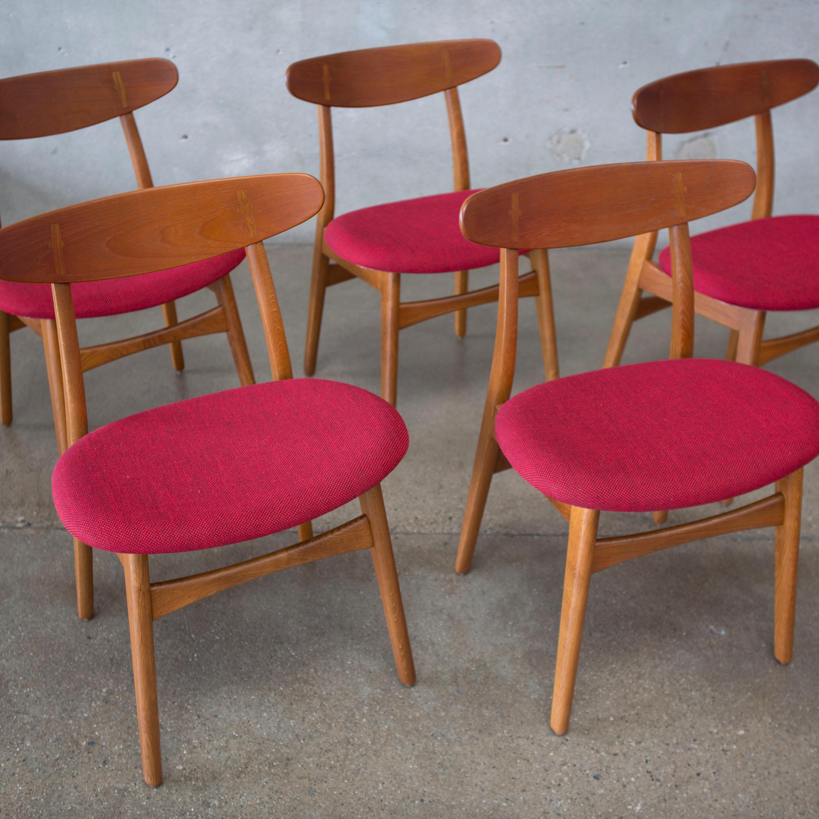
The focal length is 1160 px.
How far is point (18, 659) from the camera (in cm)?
181.1
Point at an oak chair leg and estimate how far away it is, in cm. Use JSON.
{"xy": [143, 663], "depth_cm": 153.1}
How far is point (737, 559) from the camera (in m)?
2.016
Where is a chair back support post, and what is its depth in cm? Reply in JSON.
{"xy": [70, 362], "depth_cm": 156.8}
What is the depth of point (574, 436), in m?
1.580
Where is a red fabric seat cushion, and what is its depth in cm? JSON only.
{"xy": [227, 466], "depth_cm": 152.6}
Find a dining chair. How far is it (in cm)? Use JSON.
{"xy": [207, 433], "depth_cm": 159.5}
